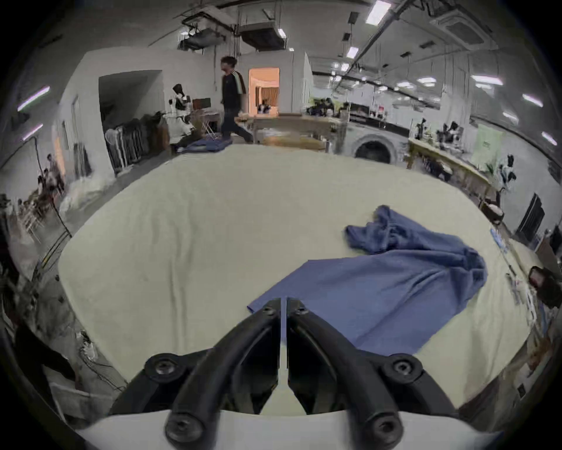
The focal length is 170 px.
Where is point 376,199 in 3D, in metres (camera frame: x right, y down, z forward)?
(0.313, -0.086, 0.488)

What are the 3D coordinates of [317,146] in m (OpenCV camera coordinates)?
(0.379, -0.828, 1.588)

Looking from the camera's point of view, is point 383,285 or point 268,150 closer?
point 383,285

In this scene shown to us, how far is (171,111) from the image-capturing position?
2335mm

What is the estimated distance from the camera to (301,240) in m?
0.33

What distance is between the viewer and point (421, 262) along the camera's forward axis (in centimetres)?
25.9

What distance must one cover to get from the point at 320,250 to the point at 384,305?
0.15 meters

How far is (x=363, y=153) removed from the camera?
1.27 metres

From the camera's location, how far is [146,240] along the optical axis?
0.30 meters

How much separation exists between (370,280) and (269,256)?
18.2 centimetres

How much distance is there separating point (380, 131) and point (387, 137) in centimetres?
8.2

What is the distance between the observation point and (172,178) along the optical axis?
547 mm

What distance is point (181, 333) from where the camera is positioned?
6.77 inches

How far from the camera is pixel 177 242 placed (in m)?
0.30

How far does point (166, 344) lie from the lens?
0.15 m

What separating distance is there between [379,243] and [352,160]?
0.70 m

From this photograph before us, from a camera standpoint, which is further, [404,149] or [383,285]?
[404,149]

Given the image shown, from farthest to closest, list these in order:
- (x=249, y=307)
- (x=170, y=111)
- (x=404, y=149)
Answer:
1. (x=170, y=111)
2. (x=404, y=149)
3. (x=249, y=307)

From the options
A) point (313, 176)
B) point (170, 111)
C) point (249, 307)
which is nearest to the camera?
point (249, 307)

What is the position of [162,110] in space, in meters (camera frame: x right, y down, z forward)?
(-3.164, -3.056, 2.965)

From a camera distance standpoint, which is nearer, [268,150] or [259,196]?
[259,196]

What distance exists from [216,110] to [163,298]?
20.477 feet

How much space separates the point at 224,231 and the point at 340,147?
135.7 cm
